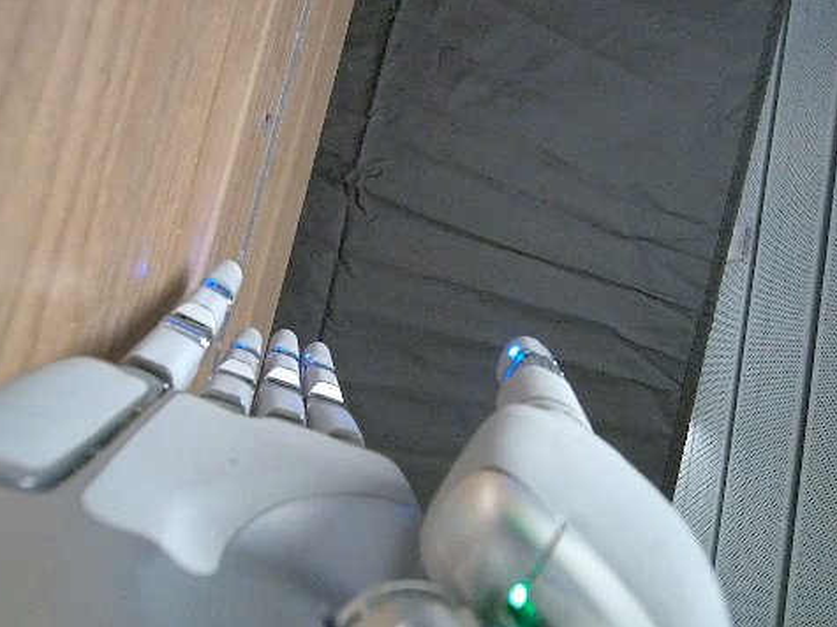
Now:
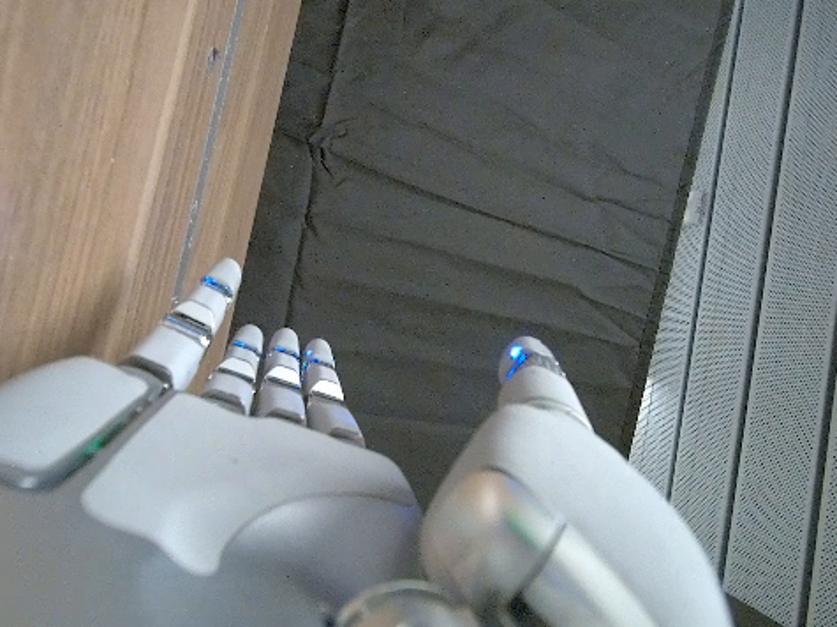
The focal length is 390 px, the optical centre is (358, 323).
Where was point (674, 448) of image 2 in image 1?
[719, 497]
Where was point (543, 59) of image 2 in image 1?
[577, 99]
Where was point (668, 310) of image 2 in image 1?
[711, 348]
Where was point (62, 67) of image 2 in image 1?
[146, 165]
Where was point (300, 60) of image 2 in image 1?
[337, 105]
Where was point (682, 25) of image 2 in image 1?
[722, 64]
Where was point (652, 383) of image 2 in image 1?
[696, 428]
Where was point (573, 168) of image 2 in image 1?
[608, 206]
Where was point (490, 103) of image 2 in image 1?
[523, 142]
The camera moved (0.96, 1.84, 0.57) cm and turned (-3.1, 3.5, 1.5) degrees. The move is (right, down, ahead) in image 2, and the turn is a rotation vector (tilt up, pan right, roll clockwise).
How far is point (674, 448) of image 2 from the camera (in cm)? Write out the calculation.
Match in image 1: (719, 497)
Lens distortion: small, but non-square pixels can throw off triangulation
Depth ≈ 146.3 cm
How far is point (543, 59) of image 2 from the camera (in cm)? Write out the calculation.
Match in image 1: (577, 99)
Lens distortion: small, but non-square pixels can throw off triangulation
Depth ≈ 75.7 cm
